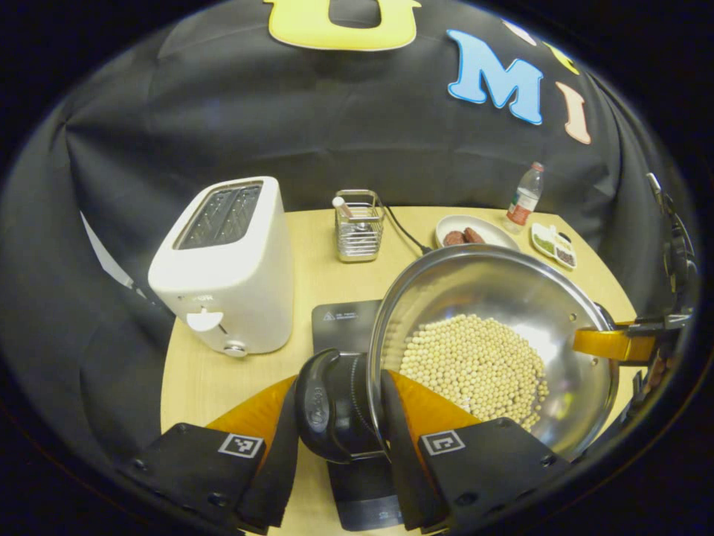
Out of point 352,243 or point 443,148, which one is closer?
point 352,243

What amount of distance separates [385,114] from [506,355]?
20.60 inches

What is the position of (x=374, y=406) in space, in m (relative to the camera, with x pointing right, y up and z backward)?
(0.011, -0.081, -0.104)

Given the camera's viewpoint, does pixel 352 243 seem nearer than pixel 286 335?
No

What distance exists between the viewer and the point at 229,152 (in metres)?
0.385

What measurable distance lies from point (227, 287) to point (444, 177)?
0.590m

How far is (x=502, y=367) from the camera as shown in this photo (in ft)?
0.638

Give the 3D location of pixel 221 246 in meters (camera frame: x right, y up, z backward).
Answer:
(-0.128, 0.023, -0.199)

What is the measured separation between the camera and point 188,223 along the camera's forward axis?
23.1 cm

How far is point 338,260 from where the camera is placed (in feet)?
1.466

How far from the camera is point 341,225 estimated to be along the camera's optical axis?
0.412 metres

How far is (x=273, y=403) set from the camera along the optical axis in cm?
10.0

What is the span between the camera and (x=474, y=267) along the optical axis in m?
0.228

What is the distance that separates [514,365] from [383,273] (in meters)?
0.286

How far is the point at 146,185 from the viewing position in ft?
1.146

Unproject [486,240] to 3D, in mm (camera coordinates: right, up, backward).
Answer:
(318, 77, -517)

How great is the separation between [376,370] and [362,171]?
19.71 inches

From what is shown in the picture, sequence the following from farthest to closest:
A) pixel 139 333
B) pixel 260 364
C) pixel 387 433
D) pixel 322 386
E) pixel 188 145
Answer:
pixel 139 333, pixel 188 145, pixel 260 364, pixel 322 386, pixel 387 433

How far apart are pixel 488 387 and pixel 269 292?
24.4cm

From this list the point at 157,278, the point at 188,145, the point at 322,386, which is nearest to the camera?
the point at 322,386

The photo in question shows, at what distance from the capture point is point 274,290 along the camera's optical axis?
0.779 ft

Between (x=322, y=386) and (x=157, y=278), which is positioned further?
(x=157, y=278)
